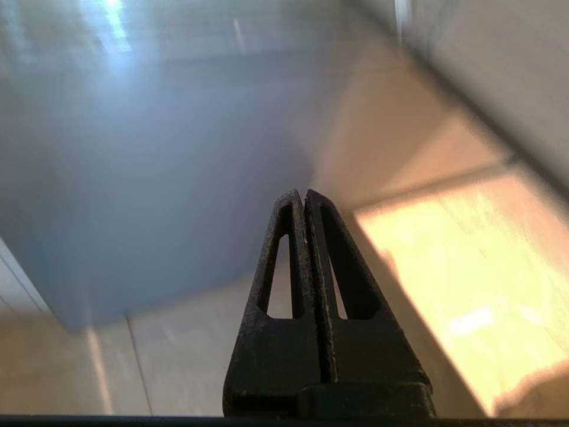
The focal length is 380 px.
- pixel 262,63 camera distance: 587 mm
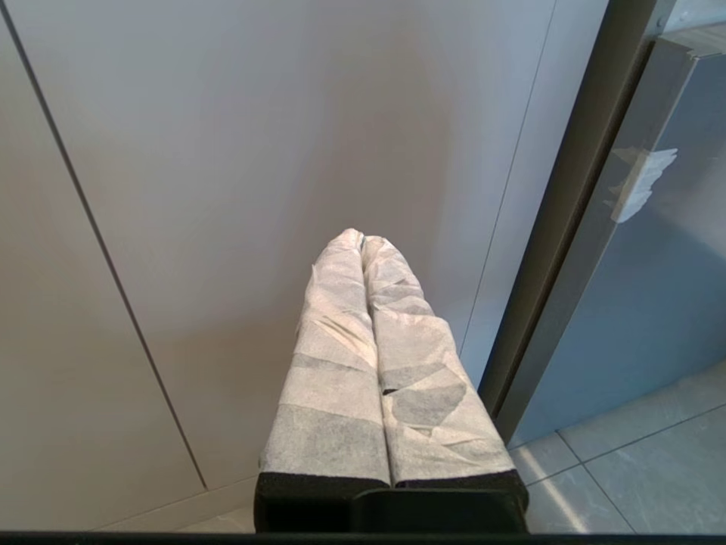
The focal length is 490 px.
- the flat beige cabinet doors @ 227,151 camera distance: 428 mm
